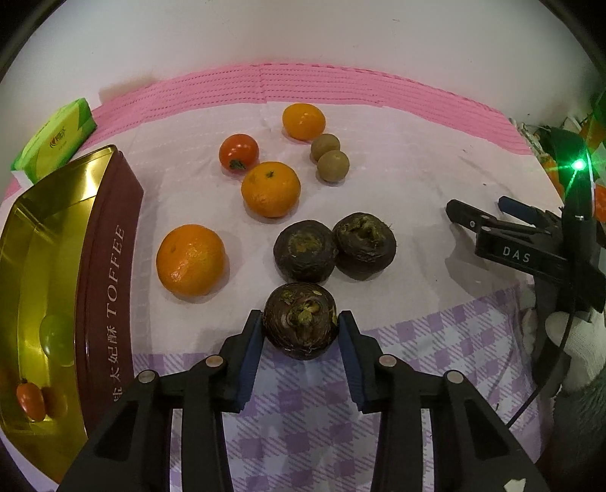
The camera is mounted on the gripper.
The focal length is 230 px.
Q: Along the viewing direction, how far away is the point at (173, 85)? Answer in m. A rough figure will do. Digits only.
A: 0.24
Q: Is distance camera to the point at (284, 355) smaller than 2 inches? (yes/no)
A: no
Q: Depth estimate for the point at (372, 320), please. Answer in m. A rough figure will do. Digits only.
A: 0.13
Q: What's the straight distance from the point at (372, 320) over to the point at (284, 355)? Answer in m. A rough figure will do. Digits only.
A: 0.06
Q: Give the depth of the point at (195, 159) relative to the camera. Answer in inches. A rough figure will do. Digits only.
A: 7
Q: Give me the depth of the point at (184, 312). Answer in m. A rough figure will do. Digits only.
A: 0.12
